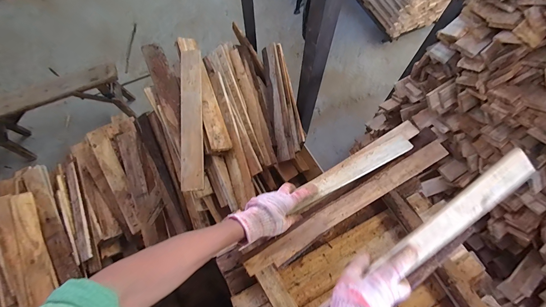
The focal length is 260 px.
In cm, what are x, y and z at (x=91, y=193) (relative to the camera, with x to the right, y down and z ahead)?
(-83.3, 18.2, 120.5)

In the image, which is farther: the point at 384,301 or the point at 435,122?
the point at 435,122

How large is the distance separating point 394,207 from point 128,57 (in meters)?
2.632

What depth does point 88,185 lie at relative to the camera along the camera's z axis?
121.7 centimetres

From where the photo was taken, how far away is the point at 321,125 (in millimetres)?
2071

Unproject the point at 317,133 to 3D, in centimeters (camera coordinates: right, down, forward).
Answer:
(34.1, -15.4, 203.5)

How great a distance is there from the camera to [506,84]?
2.735ft

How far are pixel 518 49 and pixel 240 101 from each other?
33.80 inches

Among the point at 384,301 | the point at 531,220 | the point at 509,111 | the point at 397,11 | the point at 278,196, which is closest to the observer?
the point at 384,301

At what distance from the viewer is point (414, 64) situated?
45.84 inches

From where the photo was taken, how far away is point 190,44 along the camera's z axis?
41.06 inches

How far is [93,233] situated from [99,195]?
0.170m

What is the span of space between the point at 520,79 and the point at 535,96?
6.7cm

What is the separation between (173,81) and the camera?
3.027 ft

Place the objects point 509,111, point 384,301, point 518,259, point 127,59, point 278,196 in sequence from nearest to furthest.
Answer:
point 384,301 < point 278,196 < point 509,111 < point 518,259 < point 127,59

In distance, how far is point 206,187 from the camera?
84.3 centimetres

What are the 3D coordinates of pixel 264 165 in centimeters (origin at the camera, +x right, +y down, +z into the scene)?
(-2.7, 4.0, 86.6)

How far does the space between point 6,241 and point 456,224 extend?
1.516 meters

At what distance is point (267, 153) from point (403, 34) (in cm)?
202.6

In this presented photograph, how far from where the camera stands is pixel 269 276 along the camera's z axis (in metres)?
0.535

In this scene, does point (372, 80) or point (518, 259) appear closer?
point (518, 259)

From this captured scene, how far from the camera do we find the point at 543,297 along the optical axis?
3.273 feet

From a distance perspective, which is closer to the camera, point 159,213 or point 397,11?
point 159,213
